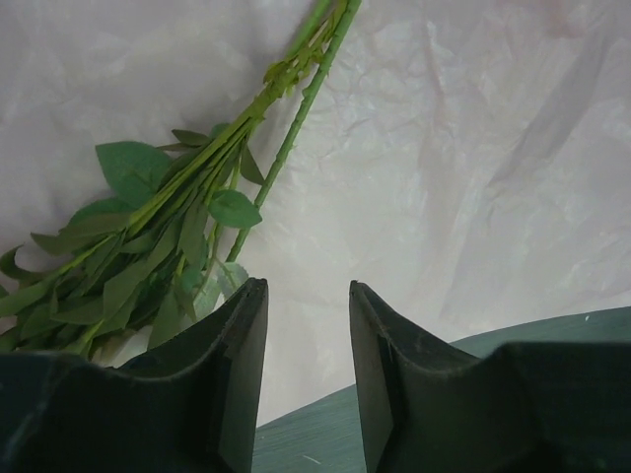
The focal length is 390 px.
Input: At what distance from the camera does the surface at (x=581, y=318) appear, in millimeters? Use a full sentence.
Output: Seen from the camera, the surface at (x=581, y=318) lies at a depth of 342 mm.
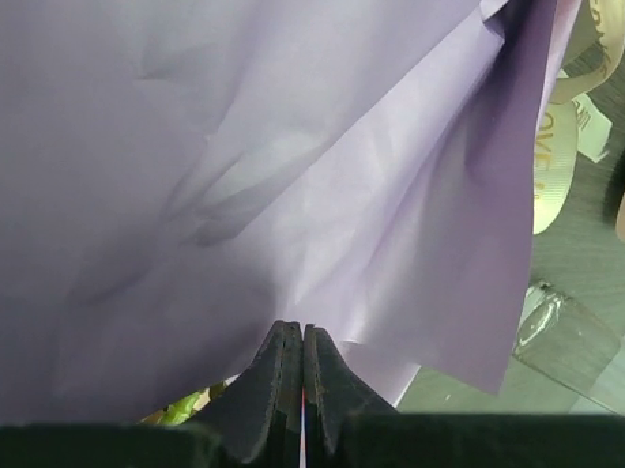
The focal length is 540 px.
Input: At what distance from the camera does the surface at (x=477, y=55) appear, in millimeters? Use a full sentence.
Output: Seen from the camera, the surface at (x=477, y=55) lies at a depth of 161 mm.
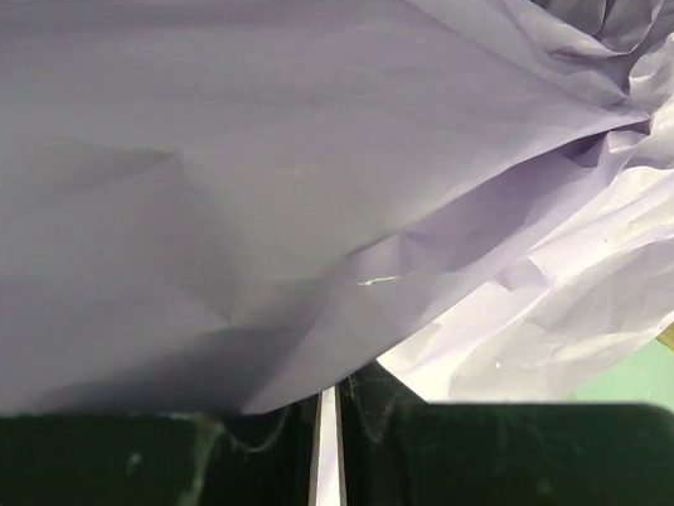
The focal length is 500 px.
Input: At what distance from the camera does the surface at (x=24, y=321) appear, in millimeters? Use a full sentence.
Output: Seen from the camera, the surface at (x=24, y=321) lies at a depth of 78 mm.
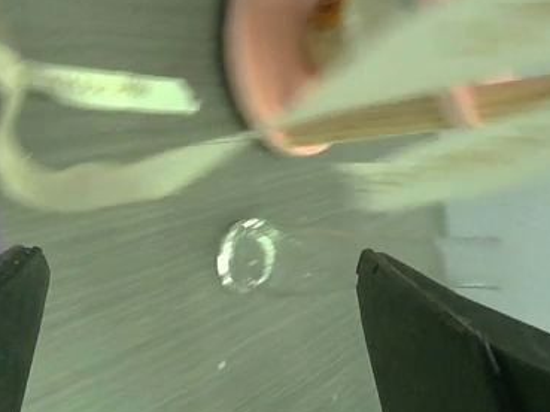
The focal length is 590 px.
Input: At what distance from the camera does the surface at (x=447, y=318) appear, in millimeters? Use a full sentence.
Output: Seen from the camera, the surface at (x=447, y=318) lies at a depth of 99 mm.
